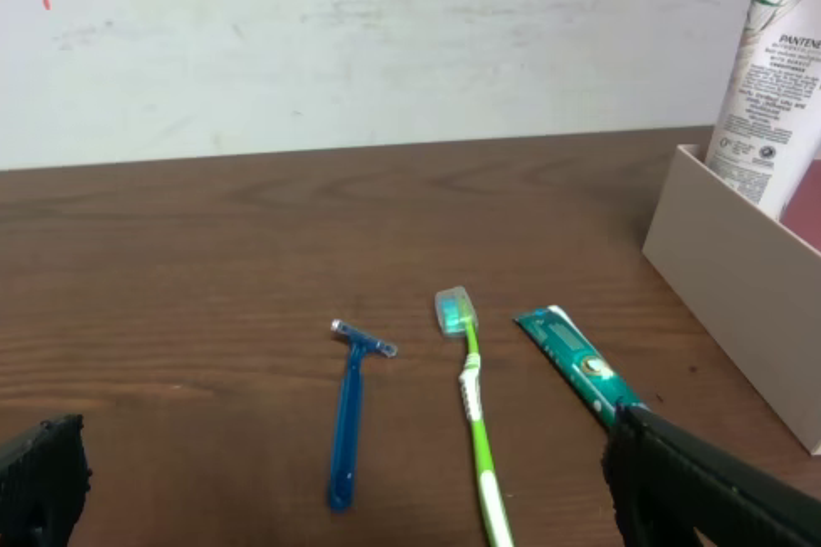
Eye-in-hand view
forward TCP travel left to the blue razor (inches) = 8
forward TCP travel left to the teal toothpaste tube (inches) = 7
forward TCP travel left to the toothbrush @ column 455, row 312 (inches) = 9
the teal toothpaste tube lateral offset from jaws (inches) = 6 to the right
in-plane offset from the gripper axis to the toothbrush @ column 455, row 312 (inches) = 3 to the right and 5 down
